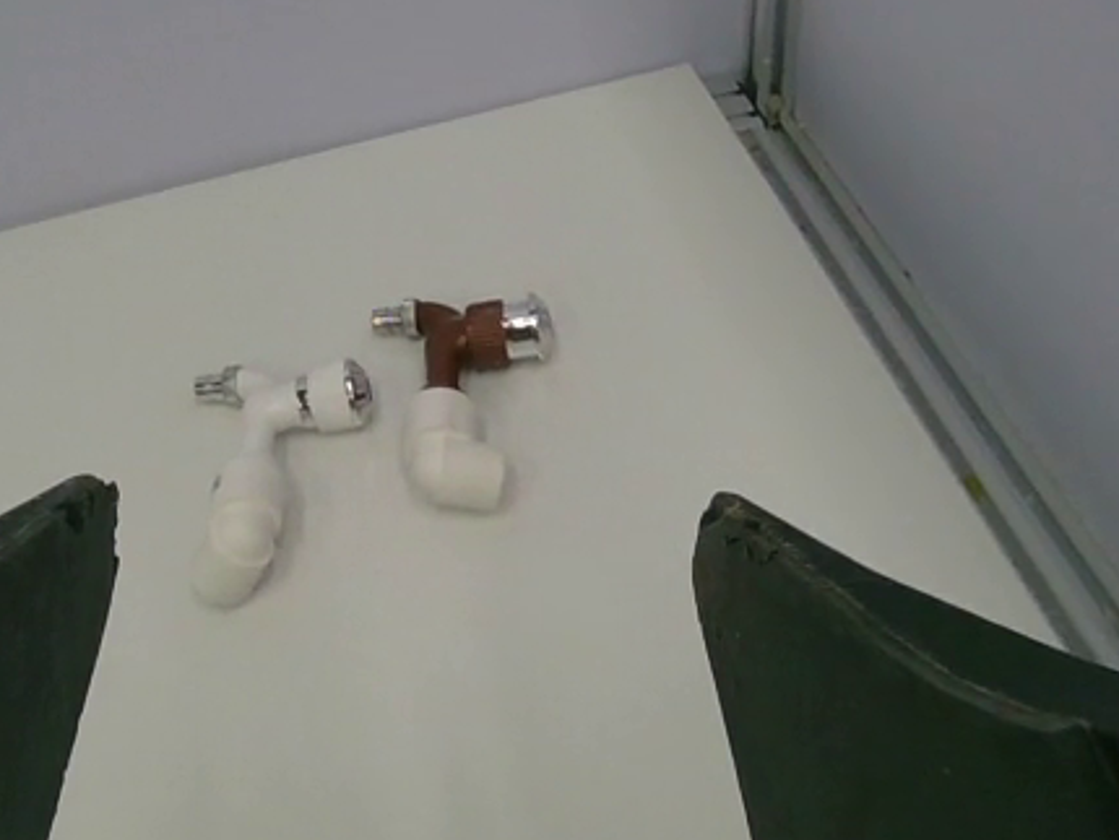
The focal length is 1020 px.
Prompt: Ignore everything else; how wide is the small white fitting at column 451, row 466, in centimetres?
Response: 4.5 centimetres

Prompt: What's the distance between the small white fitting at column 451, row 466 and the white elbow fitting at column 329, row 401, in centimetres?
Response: 9.4 centimetres

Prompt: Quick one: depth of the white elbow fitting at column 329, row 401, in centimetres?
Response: 55.3 centimetres

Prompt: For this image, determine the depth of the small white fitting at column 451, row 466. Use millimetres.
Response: 492 millimetres

